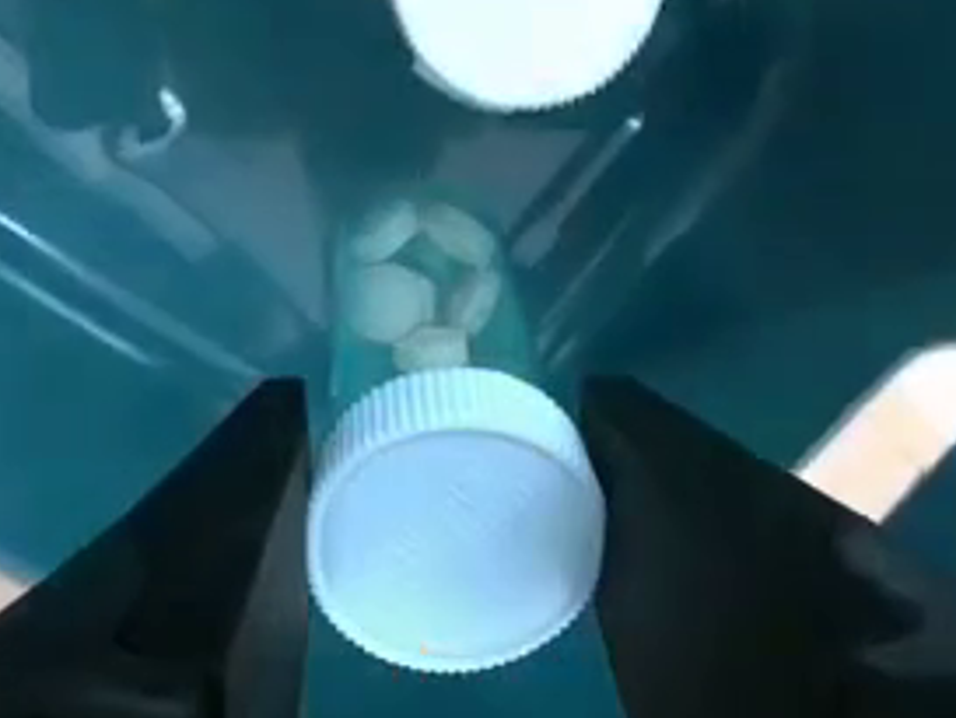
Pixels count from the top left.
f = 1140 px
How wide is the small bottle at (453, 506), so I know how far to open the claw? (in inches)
0.8 inches
